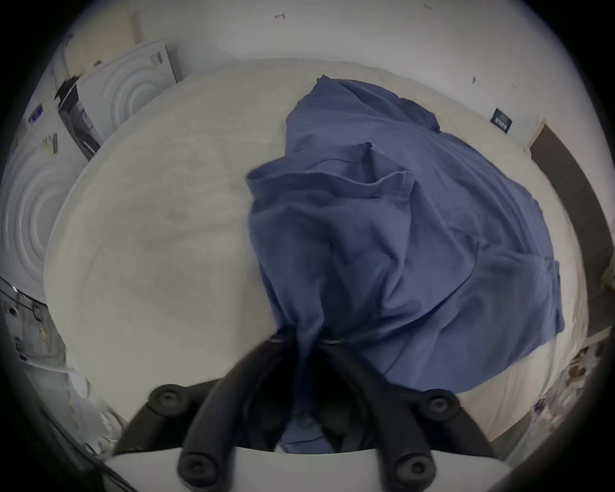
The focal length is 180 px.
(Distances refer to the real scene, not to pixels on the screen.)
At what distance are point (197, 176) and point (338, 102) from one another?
226 millimetres

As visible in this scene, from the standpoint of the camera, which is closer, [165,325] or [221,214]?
[165,325]

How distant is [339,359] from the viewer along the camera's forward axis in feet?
0.223

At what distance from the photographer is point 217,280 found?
0.412ft

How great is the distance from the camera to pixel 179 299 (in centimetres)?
11.7

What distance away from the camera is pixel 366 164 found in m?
0.163

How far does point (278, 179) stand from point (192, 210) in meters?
0.089

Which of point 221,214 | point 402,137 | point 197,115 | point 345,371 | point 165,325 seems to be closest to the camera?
point 345,371

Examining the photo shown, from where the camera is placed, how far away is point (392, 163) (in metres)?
0.154

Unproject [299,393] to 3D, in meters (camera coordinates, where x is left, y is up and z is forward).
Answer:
(0.004, -0.081, 0.080)

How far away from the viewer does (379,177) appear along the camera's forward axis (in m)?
0.150

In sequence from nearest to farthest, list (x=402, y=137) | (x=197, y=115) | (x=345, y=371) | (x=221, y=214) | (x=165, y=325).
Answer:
(x=345, y=371) < (x=165, y=325) < (x=221, y=214) < (x=402, y=137) < (x=197, y=115)

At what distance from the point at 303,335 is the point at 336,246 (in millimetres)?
64

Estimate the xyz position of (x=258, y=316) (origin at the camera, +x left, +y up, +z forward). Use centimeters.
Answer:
(3.4, -4.8, 11.7)

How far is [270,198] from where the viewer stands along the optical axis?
0.483 feet

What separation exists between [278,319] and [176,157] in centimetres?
24.2

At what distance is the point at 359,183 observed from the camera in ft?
0.458

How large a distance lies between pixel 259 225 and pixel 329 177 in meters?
0.070

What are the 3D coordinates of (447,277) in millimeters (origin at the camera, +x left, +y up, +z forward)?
(-119, -26, 125)

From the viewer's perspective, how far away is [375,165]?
6.13 inches

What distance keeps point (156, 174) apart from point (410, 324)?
1.052 ft

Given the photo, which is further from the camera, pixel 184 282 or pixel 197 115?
pixel 197 115

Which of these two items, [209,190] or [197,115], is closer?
[209,190]
